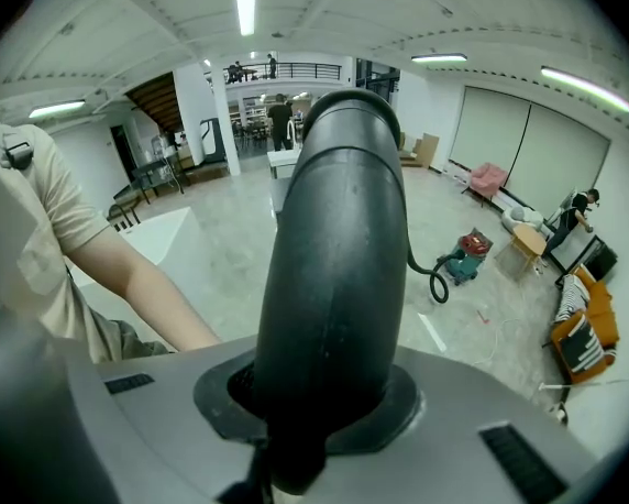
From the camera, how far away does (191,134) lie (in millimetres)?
2656

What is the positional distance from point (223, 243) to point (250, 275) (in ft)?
2.055

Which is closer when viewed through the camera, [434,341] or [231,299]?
[434,341]

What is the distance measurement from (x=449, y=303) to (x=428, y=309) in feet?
0.812

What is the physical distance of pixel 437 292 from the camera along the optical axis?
128.8cm

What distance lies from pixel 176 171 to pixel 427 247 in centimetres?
472.0

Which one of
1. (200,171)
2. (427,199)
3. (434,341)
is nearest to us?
(434,341)

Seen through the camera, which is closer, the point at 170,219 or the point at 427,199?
the point at 170,219

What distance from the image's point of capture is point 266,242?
5.753 feet

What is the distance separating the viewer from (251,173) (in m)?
3.390

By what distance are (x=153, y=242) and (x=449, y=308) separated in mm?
2392

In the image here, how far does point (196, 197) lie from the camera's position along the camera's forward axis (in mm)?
2659

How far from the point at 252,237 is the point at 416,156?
496.3 cm

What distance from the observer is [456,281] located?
1.318 m

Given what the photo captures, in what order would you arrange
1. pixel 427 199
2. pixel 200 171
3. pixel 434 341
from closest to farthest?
pixel 434 341 < pixel 427 199 < pixel 200 171

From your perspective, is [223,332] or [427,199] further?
[427,199]

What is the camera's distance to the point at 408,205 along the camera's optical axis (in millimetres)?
2386

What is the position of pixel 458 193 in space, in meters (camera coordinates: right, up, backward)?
(3.147, 1.269, -2.912)

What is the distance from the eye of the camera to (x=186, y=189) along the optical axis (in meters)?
2.995

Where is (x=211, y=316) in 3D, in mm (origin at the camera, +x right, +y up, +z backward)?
(-805, -511, -1138)

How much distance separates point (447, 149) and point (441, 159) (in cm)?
31.5

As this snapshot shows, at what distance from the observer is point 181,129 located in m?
2.755

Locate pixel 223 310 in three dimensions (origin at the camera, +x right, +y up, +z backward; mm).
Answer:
(-715, -470, -1181)
